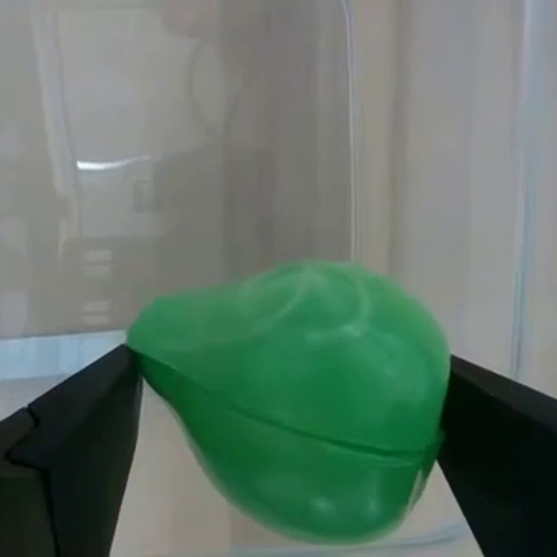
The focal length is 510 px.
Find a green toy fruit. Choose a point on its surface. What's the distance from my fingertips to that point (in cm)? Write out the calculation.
Where the fingertips would meet: pixel (272, 369), depth ≈ 10.9 cm
Green toy fruit: pixel (297, 356), depth ≈ 7.8 cm
Forward = object depth − fingertip depth = 7.8 − 10.9 = -3.1 cm
Right of the fingertips ≈ 0.1 cm
Down from the fingertips ≈ -0.7 cm
Distance = √(forward² + right² + down²) = √((-3.1)² + 0.1² + (-0.7)²) = 3.2 cm
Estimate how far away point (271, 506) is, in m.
0.081
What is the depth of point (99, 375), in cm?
8.9
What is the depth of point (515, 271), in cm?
15.0
